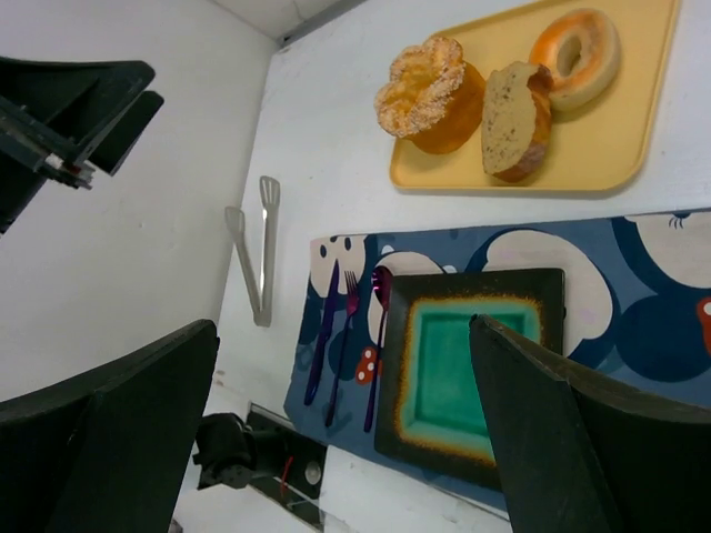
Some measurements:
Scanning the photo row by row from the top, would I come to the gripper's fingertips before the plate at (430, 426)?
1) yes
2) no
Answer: 1)
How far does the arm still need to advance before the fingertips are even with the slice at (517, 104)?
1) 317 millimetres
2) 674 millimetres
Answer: 1)
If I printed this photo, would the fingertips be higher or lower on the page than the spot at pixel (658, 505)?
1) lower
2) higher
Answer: 2)
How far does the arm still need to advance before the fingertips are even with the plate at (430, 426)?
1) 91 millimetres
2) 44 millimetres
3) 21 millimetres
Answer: 1)
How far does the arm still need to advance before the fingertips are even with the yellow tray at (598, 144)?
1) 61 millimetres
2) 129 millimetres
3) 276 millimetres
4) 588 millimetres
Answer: 3)
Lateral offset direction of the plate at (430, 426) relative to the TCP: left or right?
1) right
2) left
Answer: 1)
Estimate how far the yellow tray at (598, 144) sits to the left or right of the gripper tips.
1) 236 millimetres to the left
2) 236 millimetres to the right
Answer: 2)
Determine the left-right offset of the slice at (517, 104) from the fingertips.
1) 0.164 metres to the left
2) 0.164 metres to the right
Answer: 2)
